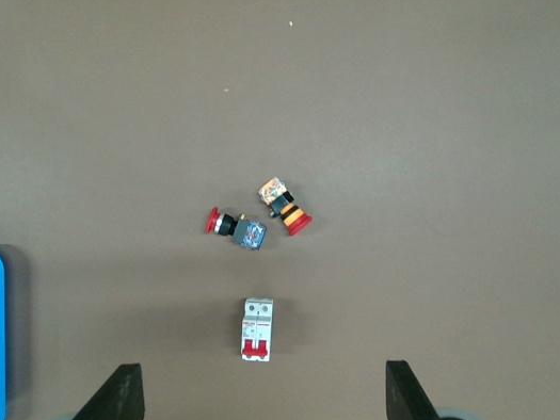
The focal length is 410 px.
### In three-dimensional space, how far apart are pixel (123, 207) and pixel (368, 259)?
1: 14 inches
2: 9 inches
1

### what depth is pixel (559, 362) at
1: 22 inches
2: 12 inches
1

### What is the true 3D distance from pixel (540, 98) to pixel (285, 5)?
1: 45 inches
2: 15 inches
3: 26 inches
2

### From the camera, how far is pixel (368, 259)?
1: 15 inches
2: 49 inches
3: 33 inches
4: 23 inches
4

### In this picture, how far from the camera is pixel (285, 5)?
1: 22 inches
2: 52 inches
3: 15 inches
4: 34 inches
1

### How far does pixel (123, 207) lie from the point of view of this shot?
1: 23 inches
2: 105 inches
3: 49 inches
1

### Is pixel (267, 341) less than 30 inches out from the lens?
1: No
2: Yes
2

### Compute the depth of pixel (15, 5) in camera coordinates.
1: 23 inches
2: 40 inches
1

